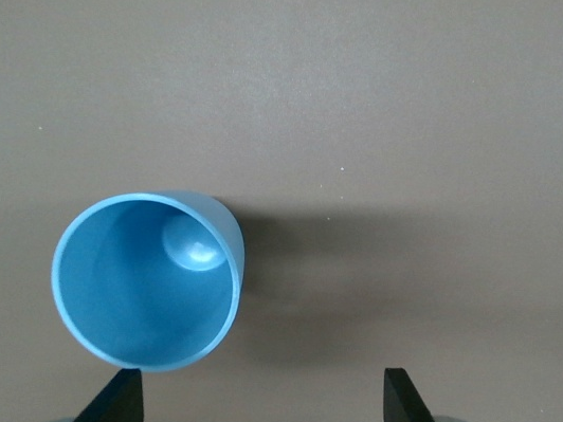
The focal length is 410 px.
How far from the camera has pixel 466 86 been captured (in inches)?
9.78

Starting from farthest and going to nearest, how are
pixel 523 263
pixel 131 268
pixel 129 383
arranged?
pixel 523 263
pixel 131 268
pixel 129 383

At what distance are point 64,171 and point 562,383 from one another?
1.198 feet

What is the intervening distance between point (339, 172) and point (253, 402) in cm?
16.9

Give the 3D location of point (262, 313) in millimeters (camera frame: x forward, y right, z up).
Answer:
(276, -12, -69)

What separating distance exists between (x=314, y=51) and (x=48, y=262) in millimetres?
216

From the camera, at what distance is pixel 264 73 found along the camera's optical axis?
0.248 m

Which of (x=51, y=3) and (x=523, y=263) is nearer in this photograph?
(x=51, y=3)

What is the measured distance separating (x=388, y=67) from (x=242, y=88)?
0.089m

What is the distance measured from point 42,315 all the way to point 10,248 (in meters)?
0.049

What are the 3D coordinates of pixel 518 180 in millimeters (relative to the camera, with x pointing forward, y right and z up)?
(258, 151, 20)

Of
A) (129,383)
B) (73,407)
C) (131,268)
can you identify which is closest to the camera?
(129,383)

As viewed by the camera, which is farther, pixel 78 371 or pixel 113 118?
pixel 78 371

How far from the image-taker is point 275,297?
10.77 inches

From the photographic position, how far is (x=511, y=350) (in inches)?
10.88

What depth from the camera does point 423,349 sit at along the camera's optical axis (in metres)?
0.277

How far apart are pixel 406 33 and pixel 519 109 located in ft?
0.276

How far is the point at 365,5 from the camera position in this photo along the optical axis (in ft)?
0.791

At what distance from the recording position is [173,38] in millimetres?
245

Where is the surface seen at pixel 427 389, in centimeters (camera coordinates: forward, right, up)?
(28.0, 10.2, -12.5)

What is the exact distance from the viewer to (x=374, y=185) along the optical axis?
0.259 meters

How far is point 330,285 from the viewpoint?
10.65 inches
